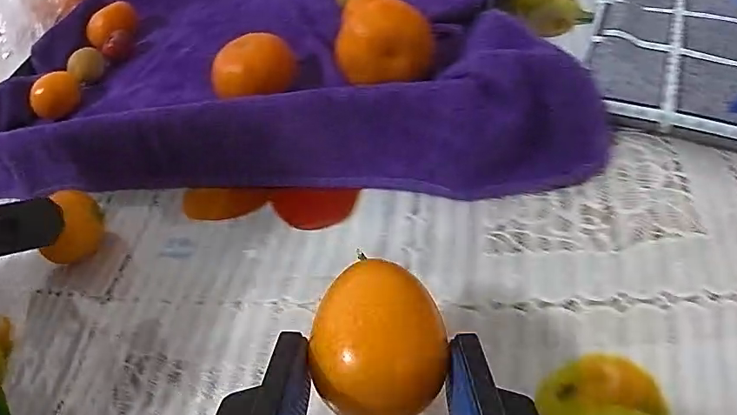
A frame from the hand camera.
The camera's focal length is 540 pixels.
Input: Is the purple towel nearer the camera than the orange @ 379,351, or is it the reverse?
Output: orange
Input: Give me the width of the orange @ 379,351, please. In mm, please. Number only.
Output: 34
